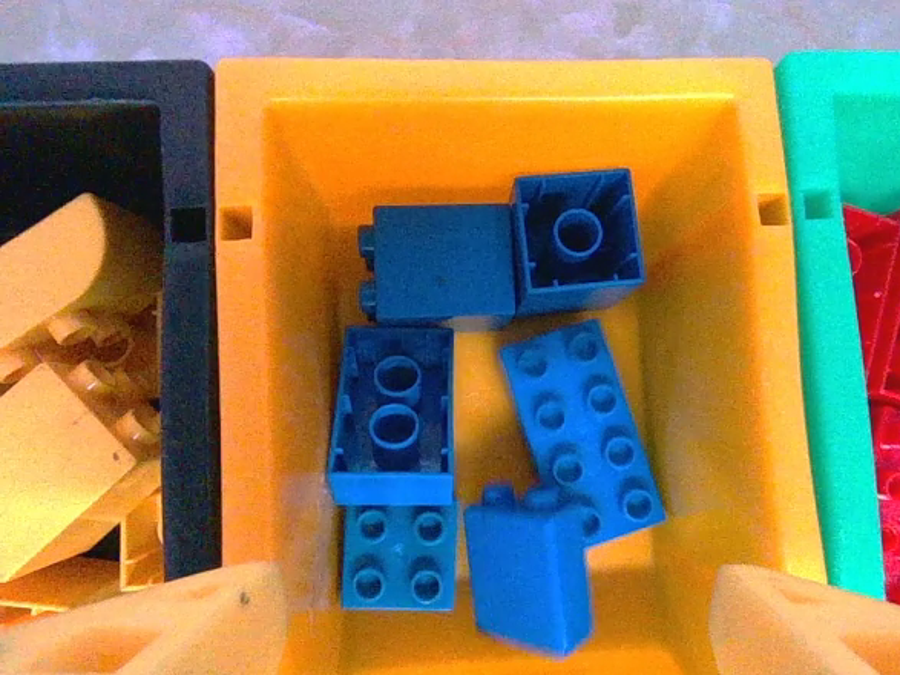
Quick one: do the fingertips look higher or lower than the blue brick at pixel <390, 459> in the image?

Lower

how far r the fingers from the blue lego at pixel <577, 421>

8.7 cm

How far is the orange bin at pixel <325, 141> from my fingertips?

10.0 cm

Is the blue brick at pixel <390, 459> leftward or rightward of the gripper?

Left

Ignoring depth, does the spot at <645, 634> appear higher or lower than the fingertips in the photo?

Lower

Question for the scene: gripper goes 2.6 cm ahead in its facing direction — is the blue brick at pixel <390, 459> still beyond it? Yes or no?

Yes

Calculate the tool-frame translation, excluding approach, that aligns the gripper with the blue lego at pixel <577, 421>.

2.3 cm right; 2.8 cm down

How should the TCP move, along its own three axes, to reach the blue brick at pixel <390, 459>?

2.9 cm left; 2.7 cm down; 5.9 cm forward

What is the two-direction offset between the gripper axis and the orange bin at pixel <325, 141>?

4.0 cm left; 5.1 cm up

